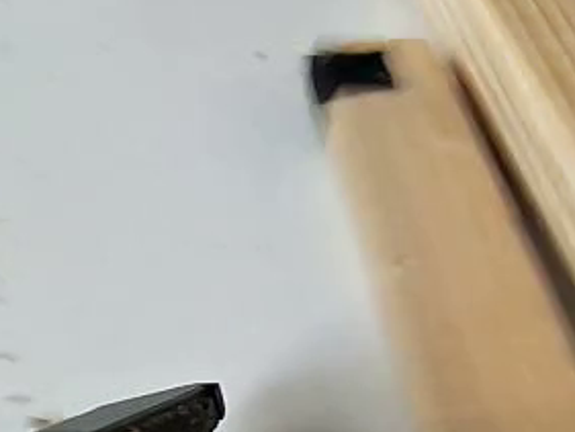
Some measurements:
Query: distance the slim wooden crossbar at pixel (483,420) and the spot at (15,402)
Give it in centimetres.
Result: Roughly 7.6 centimeters in a straight line.
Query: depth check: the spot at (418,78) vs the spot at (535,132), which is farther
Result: That would be the spot at (418,78).
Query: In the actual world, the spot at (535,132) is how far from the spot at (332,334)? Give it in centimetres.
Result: Around 5.3 centimeters, point to point.
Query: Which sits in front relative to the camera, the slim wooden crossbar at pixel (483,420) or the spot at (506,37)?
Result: The slim wooden crossbar at pixel (483,420).
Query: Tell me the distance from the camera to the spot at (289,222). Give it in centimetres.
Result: Close to 12.3 centimeters.
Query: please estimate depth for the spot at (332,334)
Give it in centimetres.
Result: Maybe 10.7 centimeters.
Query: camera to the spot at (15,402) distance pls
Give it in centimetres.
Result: Around 10.7 centimeters.
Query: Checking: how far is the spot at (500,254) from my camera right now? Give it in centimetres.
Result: It's 10.7 centimeters away.
